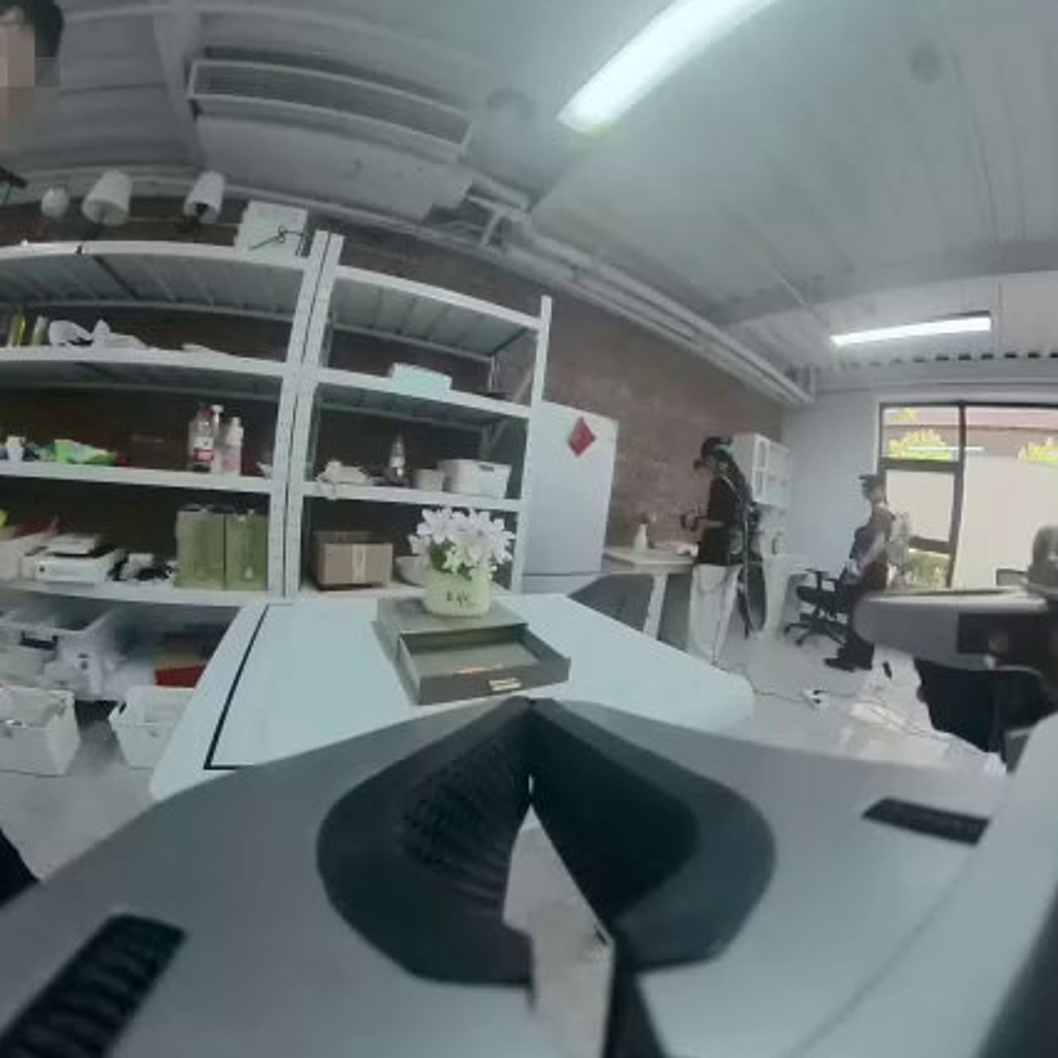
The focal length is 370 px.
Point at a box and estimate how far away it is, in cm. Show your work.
Location: (348, 560)
Edges: (316, 560), (391, 560)
Size in pixels = 391 - 316 = 75 px
Actual size ≈ 28.8 cm
Depth = focal length * actual size / size in pixels = 370 * 28.8 / 75 = 142.1 cm
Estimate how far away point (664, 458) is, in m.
2.990
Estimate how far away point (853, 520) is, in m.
3.210
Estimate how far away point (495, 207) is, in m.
1.637
